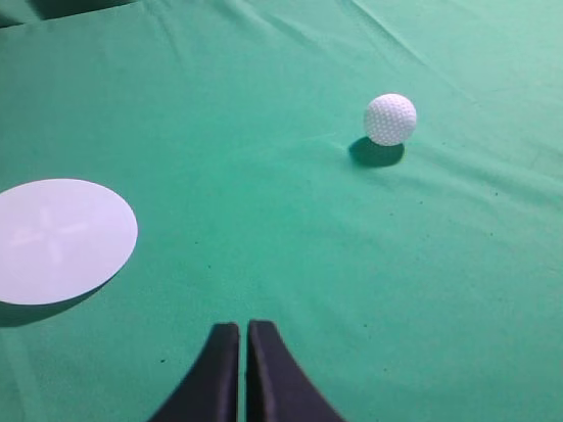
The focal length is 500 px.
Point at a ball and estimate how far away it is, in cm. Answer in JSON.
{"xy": [391, 116], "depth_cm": 38.2}
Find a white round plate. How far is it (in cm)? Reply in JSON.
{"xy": [44, 242], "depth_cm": 35.2}
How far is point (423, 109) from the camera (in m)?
0.44
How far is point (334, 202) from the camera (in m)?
0.37
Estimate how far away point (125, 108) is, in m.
0.48
